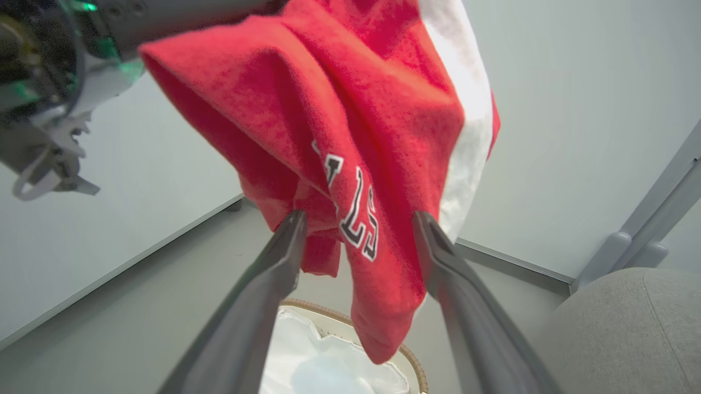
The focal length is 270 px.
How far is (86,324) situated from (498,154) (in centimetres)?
95.8

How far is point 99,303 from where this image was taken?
1.932ft

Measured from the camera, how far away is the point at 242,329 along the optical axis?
0.063m

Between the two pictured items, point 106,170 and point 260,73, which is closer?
point 260,73

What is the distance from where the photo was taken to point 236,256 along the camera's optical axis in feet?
2.416

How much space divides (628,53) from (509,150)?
238 millimetres

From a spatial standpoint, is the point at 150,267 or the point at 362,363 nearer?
the point at 362,363

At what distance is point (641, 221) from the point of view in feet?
1.684

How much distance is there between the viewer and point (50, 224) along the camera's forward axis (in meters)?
0.443

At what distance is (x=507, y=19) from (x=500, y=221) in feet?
1.405

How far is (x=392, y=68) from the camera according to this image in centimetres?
10.2

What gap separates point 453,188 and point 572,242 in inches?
26.14

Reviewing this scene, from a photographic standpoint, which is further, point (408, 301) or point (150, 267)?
point (150, 267)

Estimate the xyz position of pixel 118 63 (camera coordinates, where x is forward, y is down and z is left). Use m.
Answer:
(0.074, -0.038, 0.065)

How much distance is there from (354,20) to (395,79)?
0.100 feet

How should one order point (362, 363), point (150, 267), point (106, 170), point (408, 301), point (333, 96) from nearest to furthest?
1. point (333, 96)
2. point (408, 301)
3. point (362, 363)
4. point (106, 170)
5. point (150, 267)

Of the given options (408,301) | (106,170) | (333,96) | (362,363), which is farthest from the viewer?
(106,170)

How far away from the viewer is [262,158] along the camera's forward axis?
0.106 m

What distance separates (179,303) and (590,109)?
3.049ft

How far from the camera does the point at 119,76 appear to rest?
75mm

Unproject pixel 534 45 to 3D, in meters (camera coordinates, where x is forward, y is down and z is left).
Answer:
(0.466, -0.269, -0.330)

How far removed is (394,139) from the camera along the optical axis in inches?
4.00

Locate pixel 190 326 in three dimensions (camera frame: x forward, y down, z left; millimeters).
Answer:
(566, 279, 337)
